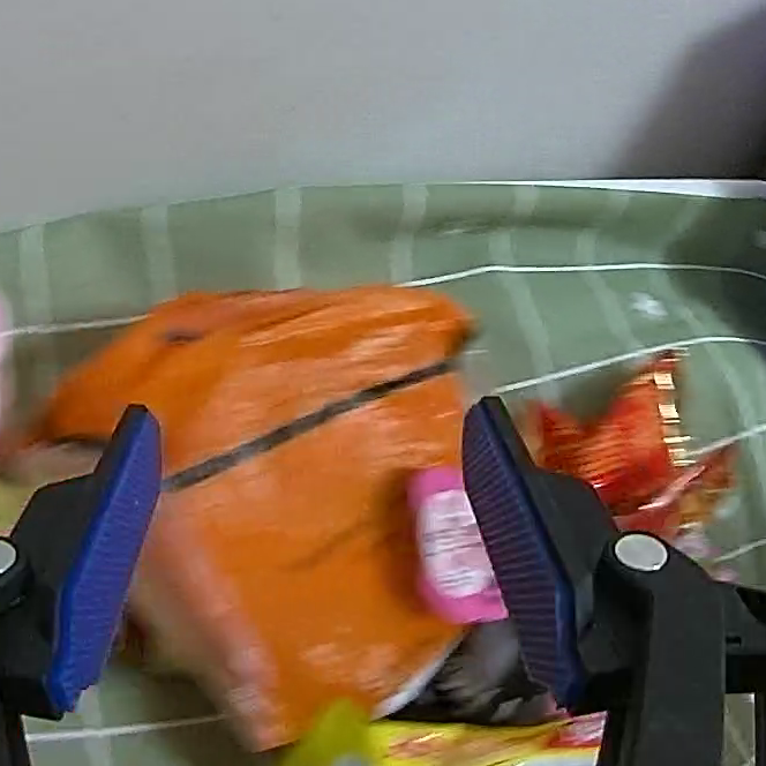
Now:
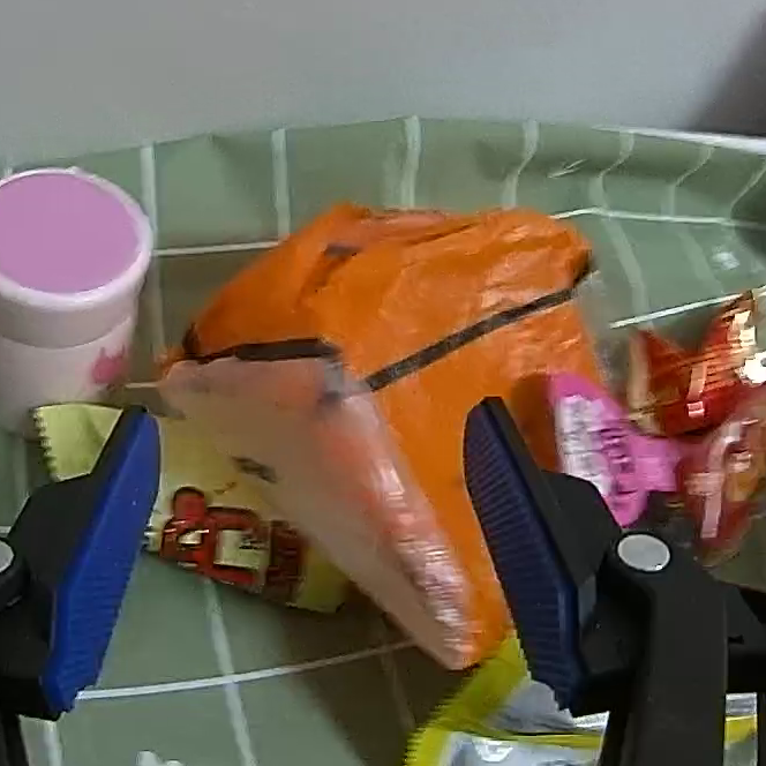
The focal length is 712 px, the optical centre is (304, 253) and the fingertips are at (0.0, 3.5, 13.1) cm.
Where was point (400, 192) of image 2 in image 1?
[277, 262]
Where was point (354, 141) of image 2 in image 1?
[230, 214]
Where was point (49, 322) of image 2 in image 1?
out of view
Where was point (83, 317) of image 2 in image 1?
out of view
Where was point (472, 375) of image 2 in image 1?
[320, 458]
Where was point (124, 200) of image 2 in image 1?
out of view
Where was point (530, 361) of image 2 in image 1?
[395, 437]
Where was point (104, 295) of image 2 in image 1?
out of view
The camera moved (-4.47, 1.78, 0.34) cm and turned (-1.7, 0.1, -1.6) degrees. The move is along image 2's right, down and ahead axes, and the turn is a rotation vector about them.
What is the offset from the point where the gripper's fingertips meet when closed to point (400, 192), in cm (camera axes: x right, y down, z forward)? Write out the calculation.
Match in image 1: (277, 262)
Lens distortion: small
Corrected for the turn = (277, 262) rotated by (1.7, -0.1, 1.6) degrees = (276, 240)
Disparity in x = 276 − 400 = -124 px
Pixels from centre = 276 − 304 = -28 px
Depth = (focal length × move right − pixels from centre × move ahead) ÷ disparity = (712 × (-4.47) − (-28) × 0.34) ÷ (-124) = (-3182.64 − (-9.52)) ÷ (-124) = -3173.12 ÷ (-124) = 25.6 cm
Right of the camera = (x − centre x) × depth ÷ focal length = (400 − 304) × 25.6 ÷ 712 = 3.5 cm
Down from the camera = (y − centre y) × depth ÷ focal length = (192 − 253) × 25.6 ÷ 712 = -2.2 cm
Offset = (right, down, depth) − fingertips = (3.5, -2.2, 25.6) − (0.0, 3.5, 13.1) = (3.5, -5.7, 12.5) cm
Between the fingers? no
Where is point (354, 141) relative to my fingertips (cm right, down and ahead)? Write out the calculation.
Match in image 1: (230, 214)
Lens distortion: small
Corrected for the turn = (230, 214) rotated by (1.7, -0.1, 1.6) degrees = (230, 191)
Disparity in x = 230 − 354 = -124 px
Pixels from centre = 230 − 304 = -74 px
Depth = (focal length × move right − pixels from centre × move ahead) ÷ disparity = (712 × (-4.47) − (-74) × 0.34) ÷ (-124) = (-3182.64 − (-25.16)) ÷ (-124) = -3157.48 ÷ (-124) = 25.5 cm
Right of the camera = (x − centre x) × depth ÷ focal length = (354 − 304) × 25.5 ÷ 712 = 1.8 cm
Down from the camera = (y − centre y) × depth ÷ focal length = (141 − 253) × 25.5 ÷ 712 = -4.0 cm
Offset = (right, down, depth) − fingertips = (1.8, -4.0, 25.5) − (0.0, 3.5, 13.1) = (1.8, -7.5, 12.4) cm
Between the fingers? no
